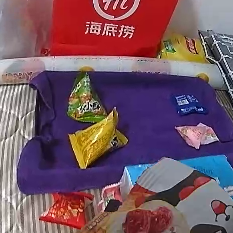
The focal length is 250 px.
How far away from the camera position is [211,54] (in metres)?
0.564

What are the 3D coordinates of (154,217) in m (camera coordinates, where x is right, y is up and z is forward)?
(0.012, -0.035, 0.080)

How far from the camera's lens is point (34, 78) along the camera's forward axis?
0.406m

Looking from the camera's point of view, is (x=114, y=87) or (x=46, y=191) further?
(x=114, y=87)

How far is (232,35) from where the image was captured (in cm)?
60.5

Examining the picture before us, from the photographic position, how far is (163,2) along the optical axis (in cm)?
42.1

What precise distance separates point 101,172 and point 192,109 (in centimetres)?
23.0

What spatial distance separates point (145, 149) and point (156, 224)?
30.3 centimetres

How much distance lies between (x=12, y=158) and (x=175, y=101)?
1.006 feet

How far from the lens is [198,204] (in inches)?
3.48

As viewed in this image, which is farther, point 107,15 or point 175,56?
point 175,56

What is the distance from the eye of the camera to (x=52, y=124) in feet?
1.255

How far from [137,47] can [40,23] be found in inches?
8.70

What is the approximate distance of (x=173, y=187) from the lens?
0.317ft

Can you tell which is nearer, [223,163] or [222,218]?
[222,218]

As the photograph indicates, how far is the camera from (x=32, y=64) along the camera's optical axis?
1.370ft

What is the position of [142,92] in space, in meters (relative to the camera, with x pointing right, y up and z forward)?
(0.049, 0.047, 0.473)

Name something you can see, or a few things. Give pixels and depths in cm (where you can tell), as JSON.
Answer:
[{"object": "crumpled snack bag", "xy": [177, 225], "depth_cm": 7.8}, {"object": "red packet", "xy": [66, 209], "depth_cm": 26.5}, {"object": "blue tissue pack", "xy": [217, 171]}, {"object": "purple towel", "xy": [140, 112], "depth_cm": 43.7}, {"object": "pink candy", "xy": [196, 136], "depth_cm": 38.6}, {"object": "small blue sachet", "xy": [189, 104], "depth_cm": 45.4}]
